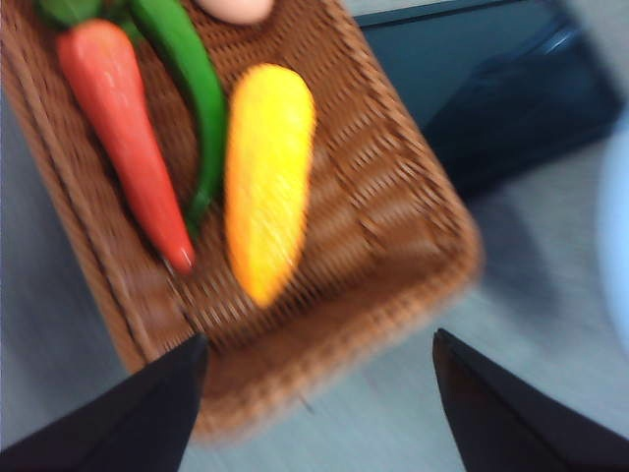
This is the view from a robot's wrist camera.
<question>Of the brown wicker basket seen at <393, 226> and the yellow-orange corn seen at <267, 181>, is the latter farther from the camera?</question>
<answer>no</answer>
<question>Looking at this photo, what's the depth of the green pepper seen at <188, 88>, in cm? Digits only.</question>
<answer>27</answer>
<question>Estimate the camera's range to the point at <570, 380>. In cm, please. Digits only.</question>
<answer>32</answer>
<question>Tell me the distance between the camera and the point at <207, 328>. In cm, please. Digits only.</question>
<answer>26</answer>
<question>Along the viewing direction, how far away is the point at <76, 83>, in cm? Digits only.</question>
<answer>25</answer>
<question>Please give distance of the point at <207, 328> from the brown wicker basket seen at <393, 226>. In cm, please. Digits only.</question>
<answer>13</answer>
